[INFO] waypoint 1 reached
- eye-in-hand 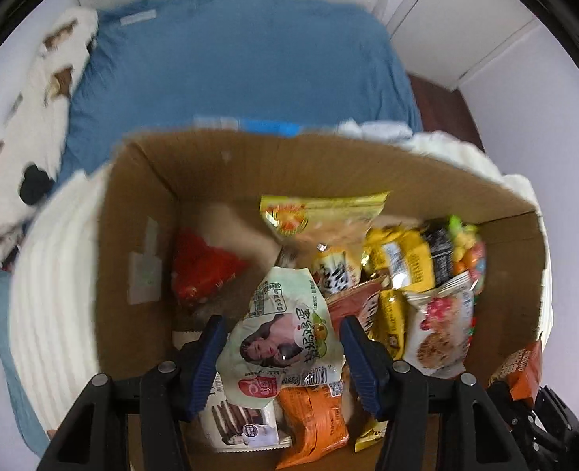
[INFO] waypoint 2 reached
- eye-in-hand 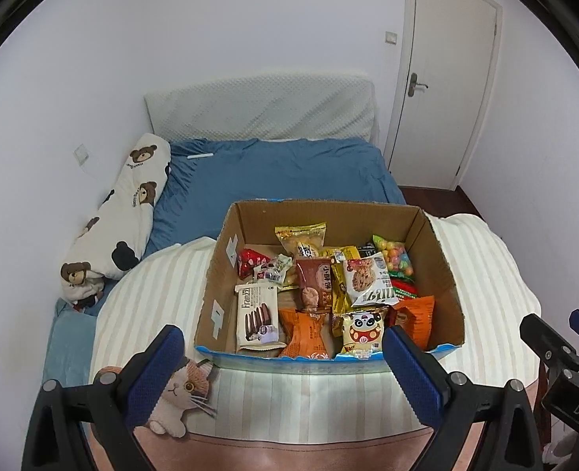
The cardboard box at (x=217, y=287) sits thirty-two centimetres from the camera.
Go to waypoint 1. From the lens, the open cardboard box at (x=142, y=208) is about twelve centimetres away.
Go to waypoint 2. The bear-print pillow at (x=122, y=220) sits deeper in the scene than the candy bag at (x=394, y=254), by forty-eight centimetres.
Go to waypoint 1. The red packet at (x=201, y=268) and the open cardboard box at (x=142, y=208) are six centimetres apart.
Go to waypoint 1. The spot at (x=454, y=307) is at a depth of fifteen centimetres.
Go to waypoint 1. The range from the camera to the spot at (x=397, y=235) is nineteen centimetres.
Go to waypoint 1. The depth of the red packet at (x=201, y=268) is fifteen centimetres.
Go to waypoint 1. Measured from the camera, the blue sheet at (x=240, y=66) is fifty-seven centimetres away.
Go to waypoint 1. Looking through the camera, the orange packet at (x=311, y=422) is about fourteen centimetres away.
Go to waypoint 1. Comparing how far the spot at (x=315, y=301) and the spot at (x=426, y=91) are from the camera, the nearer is the spot at (x=315, y=301).
